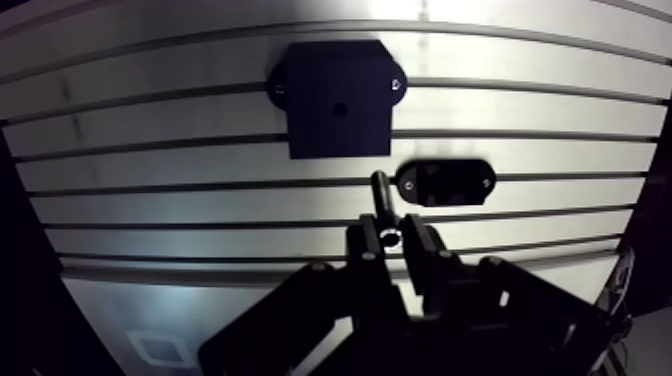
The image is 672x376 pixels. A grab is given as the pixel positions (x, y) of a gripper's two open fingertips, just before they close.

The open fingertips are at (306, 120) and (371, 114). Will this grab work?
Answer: No

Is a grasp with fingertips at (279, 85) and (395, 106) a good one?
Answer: Yes

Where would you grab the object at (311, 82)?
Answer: [[278, 97], [396, 95]]

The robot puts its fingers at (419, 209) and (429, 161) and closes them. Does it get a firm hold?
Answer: Yes

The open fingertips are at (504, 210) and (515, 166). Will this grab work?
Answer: No

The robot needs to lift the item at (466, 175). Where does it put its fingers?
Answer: [[436, 214], [444, 150]]

